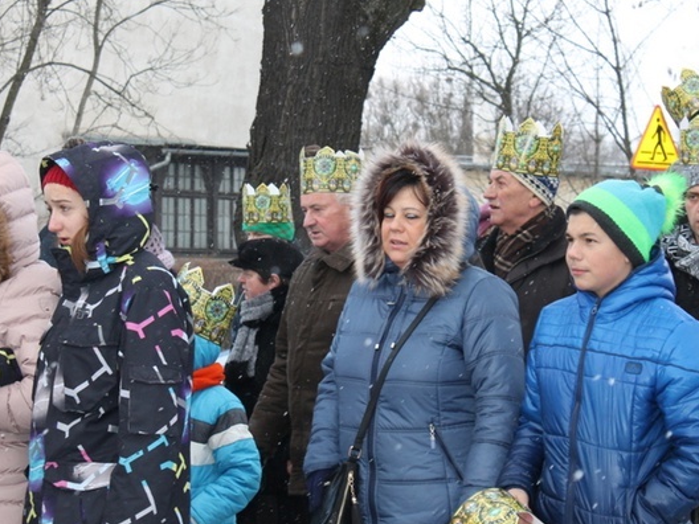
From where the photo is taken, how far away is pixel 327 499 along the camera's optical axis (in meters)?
3.81

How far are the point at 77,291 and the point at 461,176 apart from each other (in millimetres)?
1389

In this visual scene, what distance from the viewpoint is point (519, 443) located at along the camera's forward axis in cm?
393

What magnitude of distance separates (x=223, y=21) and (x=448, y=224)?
19.5 metres

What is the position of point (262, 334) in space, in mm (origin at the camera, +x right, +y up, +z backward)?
(-462, -385, -6181)

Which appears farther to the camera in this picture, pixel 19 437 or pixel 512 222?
pixel 512 222

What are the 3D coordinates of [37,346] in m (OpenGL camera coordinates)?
(-1.09, -0.29, -4.03)

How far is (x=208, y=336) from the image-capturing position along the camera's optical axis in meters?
5.48

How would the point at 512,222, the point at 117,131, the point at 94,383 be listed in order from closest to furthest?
the point at 94,383, the point at 512,222, the point at 117,131

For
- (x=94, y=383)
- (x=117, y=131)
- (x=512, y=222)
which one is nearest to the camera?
(x=94, y=383)

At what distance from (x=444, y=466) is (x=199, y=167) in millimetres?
20758

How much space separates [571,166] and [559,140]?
89.7ft

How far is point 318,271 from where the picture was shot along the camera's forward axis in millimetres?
5386

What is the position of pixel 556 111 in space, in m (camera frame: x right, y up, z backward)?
(4.15, 3.01, -23.40)

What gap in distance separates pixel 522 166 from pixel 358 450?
191 centimetres

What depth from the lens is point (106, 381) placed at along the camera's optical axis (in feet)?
11.5

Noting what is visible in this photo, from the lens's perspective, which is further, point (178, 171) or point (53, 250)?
point (178, 171)

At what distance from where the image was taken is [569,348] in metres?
3.88

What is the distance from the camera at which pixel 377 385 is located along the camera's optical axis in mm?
3806

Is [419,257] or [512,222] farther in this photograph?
[512,222]

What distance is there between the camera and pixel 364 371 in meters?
3.88

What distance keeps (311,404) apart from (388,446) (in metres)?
1.57

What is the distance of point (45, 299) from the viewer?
419 centimetres
